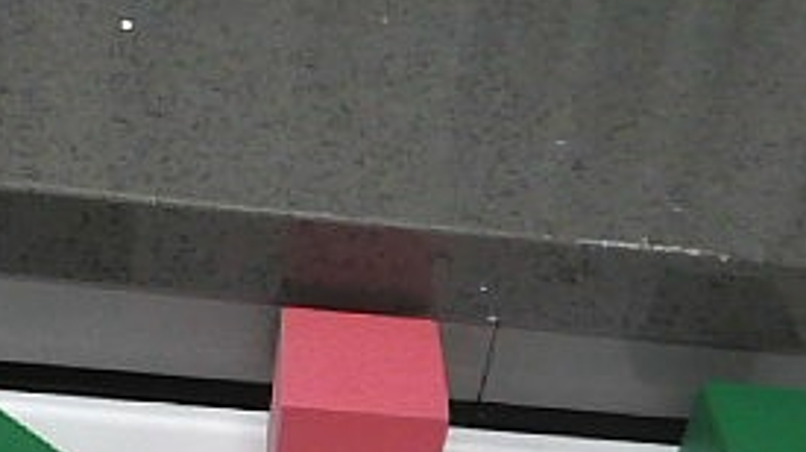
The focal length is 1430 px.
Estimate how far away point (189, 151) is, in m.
0.555
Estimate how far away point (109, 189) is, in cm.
52.7
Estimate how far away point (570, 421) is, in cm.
58.8
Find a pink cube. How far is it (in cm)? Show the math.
Location: (359, 391)
Opposite edges: (270, 418), (443, 432)
Apparent span = √((443 - 270)² + (432 - 418)²) = 174 px
Real span ≈ 6.0 cm
Depth = focal length × real span / apparent span = 1430 × 6.0 / 174 = 49.3 cm
